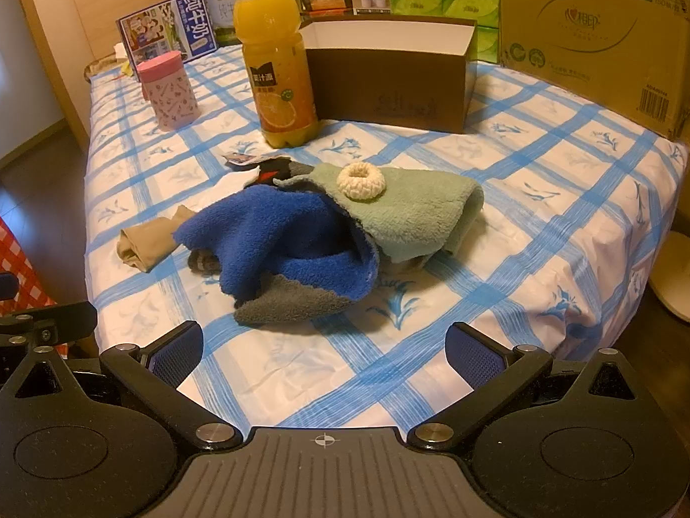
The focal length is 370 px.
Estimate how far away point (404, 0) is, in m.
0.729
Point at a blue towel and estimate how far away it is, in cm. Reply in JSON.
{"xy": [284, 233], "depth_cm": 30.1}
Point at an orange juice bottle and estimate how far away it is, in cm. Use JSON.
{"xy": [278, 63], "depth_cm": 44.8}
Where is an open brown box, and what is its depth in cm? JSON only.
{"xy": [390, 83], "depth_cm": 48.3}
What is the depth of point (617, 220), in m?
0.323
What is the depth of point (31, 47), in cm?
188.2
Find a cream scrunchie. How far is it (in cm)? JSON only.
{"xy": [361, 182], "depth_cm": 29.8}
